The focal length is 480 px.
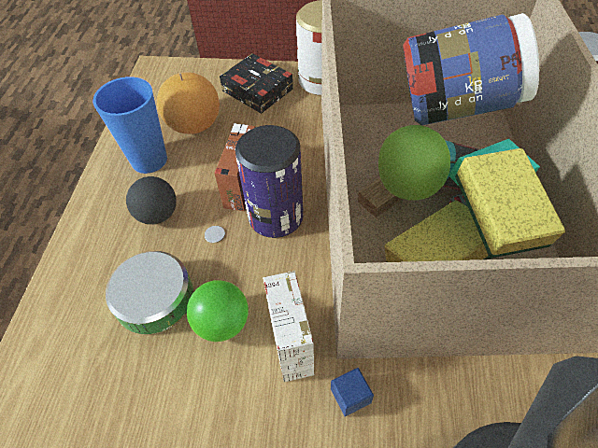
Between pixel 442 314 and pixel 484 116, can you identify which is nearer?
pixel 442 314

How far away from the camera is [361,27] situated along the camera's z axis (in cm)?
59.6

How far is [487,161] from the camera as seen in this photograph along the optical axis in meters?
0.457

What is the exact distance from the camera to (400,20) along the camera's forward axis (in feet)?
1.932

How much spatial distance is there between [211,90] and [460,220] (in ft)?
1.170

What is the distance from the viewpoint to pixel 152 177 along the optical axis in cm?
56.0

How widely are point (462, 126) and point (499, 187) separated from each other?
0.243 m

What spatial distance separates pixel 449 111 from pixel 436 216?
112mm

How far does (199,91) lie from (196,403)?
37.9cm

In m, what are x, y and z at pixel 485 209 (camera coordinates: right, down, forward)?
(0.168, -0.013, 0.436)

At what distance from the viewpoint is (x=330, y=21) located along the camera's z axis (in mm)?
526

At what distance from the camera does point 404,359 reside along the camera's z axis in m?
0.478

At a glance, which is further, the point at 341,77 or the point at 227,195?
the point at 341,77

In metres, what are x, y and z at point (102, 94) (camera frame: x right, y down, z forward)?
(-0.232, -0.153, 0.572)

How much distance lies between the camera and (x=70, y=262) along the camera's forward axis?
557 mm

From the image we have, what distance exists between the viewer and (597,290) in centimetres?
36.9

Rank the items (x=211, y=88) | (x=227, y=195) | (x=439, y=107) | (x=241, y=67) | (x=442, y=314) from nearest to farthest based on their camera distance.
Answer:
(x=442, y=314) < (x=439, y=107) < (x=227, y=195) < (x=211, y=88) < (x=241, y=67)

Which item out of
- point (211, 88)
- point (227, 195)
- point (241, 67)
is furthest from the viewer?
point (241, 67)

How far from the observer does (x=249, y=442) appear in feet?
1.438

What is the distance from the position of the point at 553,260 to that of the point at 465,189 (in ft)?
0.456

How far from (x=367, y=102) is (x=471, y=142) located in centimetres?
15.4

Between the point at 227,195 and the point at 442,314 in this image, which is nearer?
the point at 442,314

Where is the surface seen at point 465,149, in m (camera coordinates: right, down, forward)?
(0.189, -0.084, 0.550)
